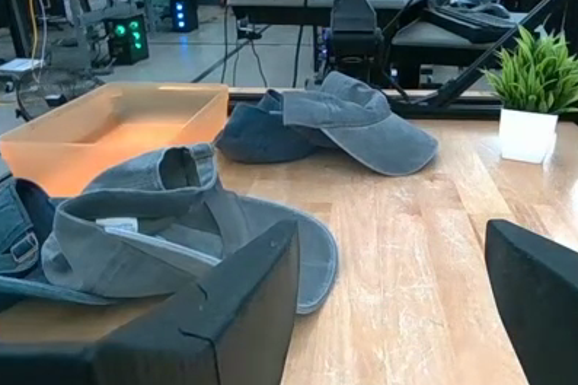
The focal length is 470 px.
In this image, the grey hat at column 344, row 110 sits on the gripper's left.
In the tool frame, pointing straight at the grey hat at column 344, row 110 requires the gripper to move down.
